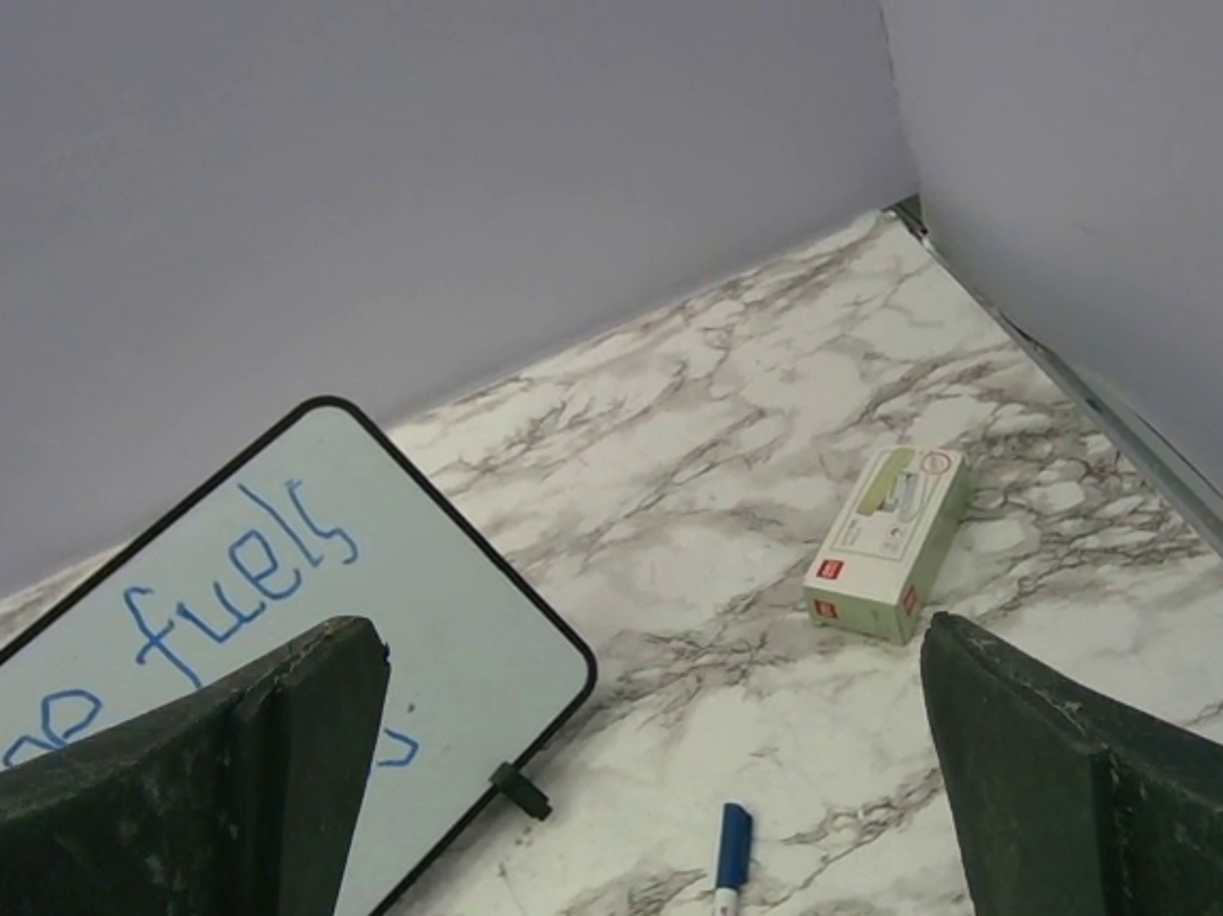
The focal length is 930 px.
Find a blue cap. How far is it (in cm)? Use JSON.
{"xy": [736, 821], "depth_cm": 44.1}
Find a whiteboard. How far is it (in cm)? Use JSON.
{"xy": [316, 533], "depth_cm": 45.6}
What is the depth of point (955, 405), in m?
0.59
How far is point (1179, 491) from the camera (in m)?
0.51
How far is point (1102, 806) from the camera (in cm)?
8.0
